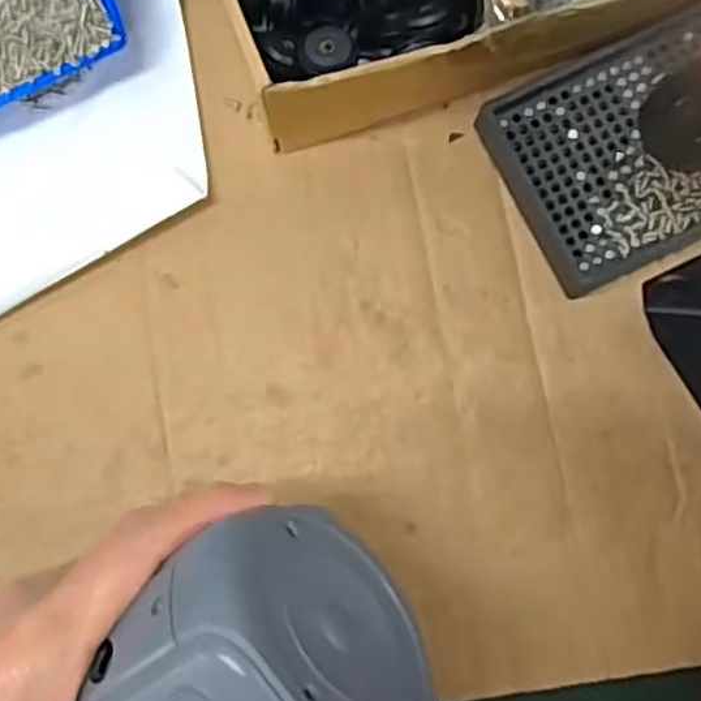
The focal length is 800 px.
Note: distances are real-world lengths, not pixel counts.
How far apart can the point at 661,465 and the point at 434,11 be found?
208 mm

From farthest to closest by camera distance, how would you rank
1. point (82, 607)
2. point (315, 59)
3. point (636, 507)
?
point (636, 507) → point (315, 59) → point (82, 607)

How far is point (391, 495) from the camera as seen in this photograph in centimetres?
34.8

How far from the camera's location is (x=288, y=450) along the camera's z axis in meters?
0.349

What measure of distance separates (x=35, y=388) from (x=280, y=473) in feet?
0.373

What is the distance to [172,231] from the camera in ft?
1.171

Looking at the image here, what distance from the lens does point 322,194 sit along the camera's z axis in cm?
35.9

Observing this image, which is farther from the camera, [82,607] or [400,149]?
[400,149]

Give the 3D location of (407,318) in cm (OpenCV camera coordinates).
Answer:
(2.4, -1.5, 35.5)

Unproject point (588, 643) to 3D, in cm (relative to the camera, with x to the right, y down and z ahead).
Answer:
(9.3, 11.4, 34.1)

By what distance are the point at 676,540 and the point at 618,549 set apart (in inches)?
0.92

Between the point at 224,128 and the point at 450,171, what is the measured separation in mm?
104

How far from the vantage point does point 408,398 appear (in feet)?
1.159

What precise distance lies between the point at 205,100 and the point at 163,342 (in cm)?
11.2

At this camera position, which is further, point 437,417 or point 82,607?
point 437,417

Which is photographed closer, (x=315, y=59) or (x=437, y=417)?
(x=315, y=59)

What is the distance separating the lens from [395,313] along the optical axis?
35.6 centimetres

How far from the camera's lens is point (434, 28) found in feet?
1.028

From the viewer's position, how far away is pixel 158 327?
353 mm

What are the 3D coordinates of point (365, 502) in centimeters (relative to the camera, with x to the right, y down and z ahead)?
(0.6, 6.3, 34.8)

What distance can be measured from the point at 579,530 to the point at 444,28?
21.2cm

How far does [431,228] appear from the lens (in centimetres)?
35.6

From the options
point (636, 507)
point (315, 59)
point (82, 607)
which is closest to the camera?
point (82, 607)
